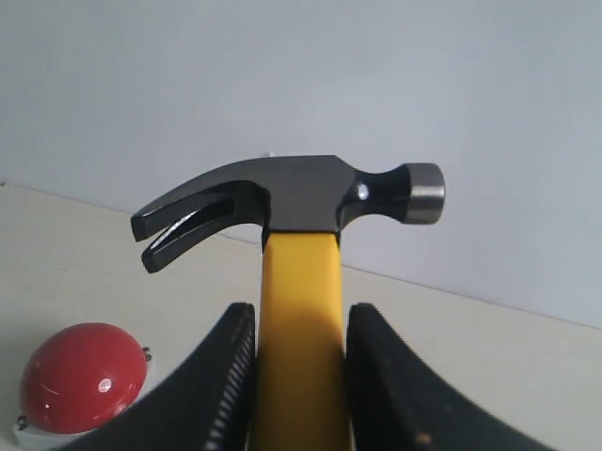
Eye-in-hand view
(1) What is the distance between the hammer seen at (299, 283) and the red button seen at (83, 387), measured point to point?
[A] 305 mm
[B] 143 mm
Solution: A
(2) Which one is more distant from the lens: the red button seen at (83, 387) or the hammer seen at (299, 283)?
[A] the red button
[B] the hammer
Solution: A
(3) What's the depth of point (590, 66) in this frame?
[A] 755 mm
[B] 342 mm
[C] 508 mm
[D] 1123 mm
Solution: B
